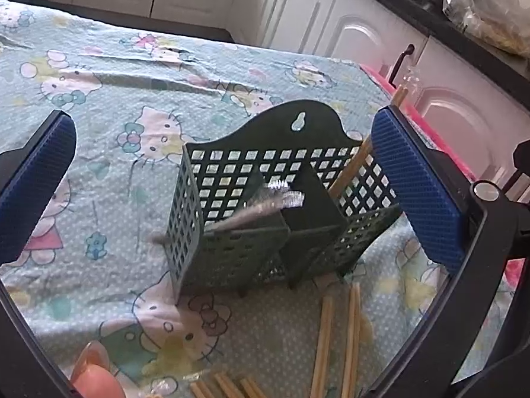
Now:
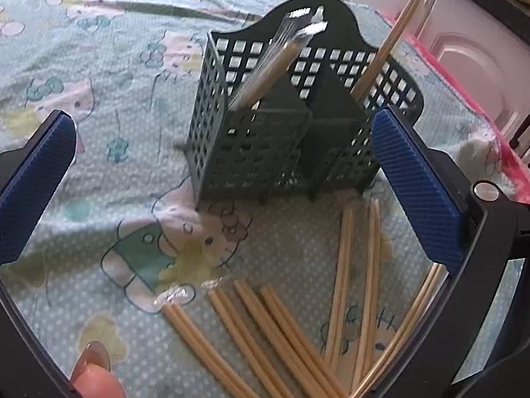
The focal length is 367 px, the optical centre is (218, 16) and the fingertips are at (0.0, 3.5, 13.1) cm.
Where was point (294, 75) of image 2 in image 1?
[274, 175]
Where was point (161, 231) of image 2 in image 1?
[142, 329]
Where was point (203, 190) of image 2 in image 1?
[183, 288]
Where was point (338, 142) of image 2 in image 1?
[318, 243]
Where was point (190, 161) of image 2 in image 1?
[169, 254]
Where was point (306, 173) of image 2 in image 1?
[287, 264]
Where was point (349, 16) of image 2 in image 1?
[331, 115]
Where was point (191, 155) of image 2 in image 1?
[170, 248]
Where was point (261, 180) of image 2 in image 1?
[242, 278]
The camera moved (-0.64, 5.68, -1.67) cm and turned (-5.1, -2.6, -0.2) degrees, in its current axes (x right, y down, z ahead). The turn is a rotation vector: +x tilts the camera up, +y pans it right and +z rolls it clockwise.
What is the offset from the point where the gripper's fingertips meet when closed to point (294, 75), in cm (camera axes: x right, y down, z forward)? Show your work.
Same point in image 1: (274, 175)
Lens distortion: too large to triangulate
Estimated depth ≈ 31.4 cm
Right of the camera ≈ 6.7 cm
Down from the camera ≈ 5.1 cm
Offset = (right, down, depth) - fingertips = (6.7, 5.1, 31.4) - (0.0, 3.5, 13.1) = (6.7, 1.6, 18.3) cm
Would closing now pinch that exact spot? no
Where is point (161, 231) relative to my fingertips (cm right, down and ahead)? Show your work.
Same point in image 1: (142, 329)
Lens distortion: too large to triangulate
Estimated depth ≈ 22.7 cm
Right of the camera ≈ -4.0 cm
Down from the camera ≈ 15.3 cm
Offset = (right, down, depth) - fingertips = (-4.0, 15.3, 22.7) - (0.0, 3.5, 13.1) = (-4.0, 11.8, 9.6) cm
Would closing now pinch that exact spot? no
